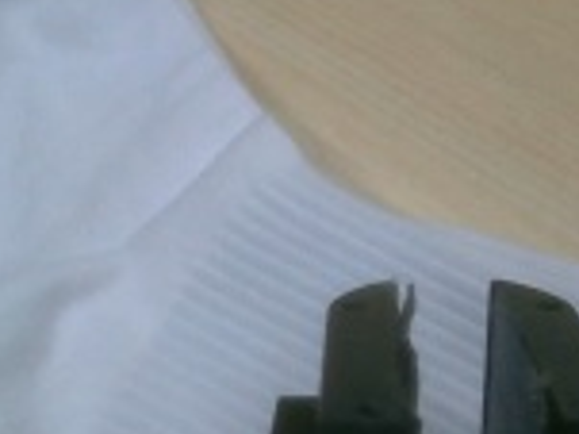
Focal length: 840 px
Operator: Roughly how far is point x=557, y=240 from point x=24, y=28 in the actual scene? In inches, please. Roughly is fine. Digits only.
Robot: 5
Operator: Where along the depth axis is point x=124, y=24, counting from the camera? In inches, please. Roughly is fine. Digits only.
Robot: 8
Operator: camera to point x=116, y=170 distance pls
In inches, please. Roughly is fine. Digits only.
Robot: 7
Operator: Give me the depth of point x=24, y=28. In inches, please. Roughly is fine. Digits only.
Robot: 8
